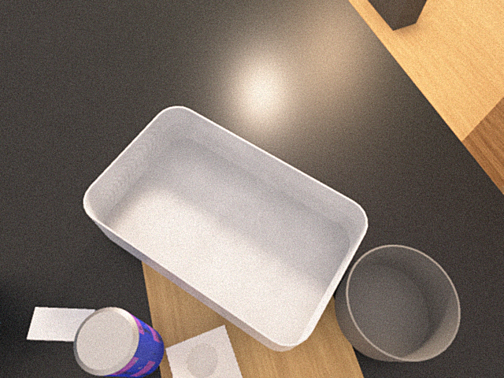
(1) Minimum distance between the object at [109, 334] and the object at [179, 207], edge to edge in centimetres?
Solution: 5.4
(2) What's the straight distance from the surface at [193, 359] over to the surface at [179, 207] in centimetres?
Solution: 19.1
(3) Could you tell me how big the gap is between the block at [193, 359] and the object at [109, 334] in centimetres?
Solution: 0.5
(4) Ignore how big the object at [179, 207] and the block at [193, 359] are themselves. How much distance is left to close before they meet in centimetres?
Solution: 0.9
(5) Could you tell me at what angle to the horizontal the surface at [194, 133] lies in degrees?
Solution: 90
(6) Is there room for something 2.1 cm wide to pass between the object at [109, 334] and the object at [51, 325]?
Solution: yep
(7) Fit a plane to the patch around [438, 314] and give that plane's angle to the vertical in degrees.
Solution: 3
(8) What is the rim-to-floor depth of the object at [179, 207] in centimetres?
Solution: 7.1
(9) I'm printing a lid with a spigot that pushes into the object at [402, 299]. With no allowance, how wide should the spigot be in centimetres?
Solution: 11.5
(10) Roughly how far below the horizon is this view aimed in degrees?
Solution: 63
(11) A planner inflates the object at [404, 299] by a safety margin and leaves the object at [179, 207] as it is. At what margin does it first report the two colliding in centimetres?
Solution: 0.5
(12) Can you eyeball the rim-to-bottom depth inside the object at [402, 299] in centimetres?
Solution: 6.4
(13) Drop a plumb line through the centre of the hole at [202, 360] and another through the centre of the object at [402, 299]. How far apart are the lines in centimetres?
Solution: 21.6
